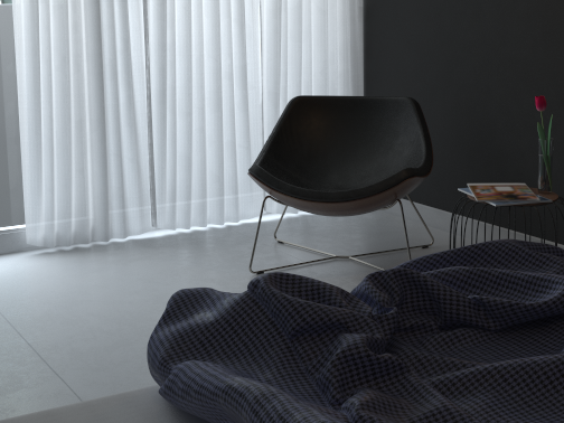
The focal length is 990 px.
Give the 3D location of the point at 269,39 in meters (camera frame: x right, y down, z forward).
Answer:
(-0.07, -0.88, 5.02)

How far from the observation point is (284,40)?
5029mm

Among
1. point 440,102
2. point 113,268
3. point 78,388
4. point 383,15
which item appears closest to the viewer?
point 78,388

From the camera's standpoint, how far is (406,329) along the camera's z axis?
183 cm

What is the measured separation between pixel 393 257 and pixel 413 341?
2.59 metres

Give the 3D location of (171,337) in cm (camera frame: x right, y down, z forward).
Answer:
(-19, 22, 178)

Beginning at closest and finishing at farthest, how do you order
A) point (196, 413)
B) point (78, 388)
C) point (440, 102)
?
point (196, 413)
point (78, 388)
point (440, 102)

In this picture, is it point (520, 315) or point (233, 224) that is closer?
point (520, 315)

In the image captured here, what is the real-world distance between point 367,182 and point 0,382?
190 centimetres

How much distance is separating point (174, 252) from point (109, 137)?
2.11 ft

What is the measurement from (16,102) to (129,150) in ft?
1.83

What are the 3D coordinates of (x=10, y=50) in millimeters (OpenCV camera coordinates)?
(-1227, -730, 4518)

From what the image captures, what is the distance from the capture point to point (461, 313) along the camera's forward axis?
5.90 feet

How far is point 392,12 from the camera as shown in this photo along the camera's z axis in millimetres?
5007

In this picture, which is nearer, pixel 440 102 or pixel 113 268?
pixel 113 268

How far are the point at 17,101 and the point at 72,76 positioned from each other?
27cm

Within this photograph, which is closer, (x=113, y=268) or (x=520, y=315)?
(x=520, y=315)

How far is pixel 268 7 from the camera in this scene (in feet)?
16.4

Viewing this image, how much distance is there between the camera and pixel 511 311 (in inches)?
69.9

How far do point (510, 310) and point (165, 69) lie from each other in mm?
3205

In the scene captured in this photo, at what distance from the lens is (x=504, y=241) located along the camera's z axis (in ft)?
6.66

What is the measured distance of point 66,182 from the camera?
4609 millimetres

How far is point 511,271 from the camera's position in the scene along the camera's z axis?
1.87 m
